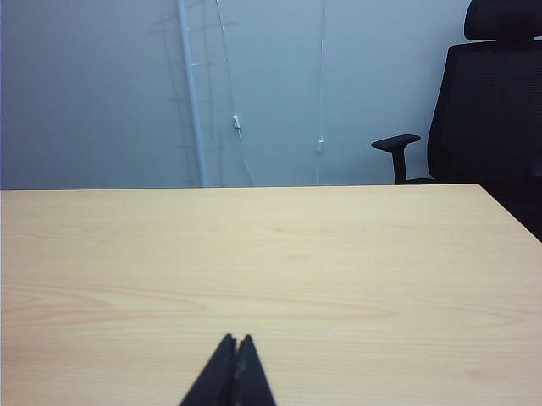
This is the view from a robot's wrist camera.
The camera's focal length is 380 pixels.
<question>Report the point-to-point distance between the surface at (377, 279) and the table at (271, 271). Measure in centimeters.</question>
<answer>12.9</answer>
<question>Distance of the table at (271, 271) from the lens? Measure in centimeters.</question>
<answer>48.6</answer>
<question>What depth does the camera see the surface at (153, 227) at? Measure in centimeters.</question>
<answer>63.4</answer>
<question>I'd like the distance from the camera to the surface at (223, 105). Measure in centimeters.</question>
<answer>185.0</answer>
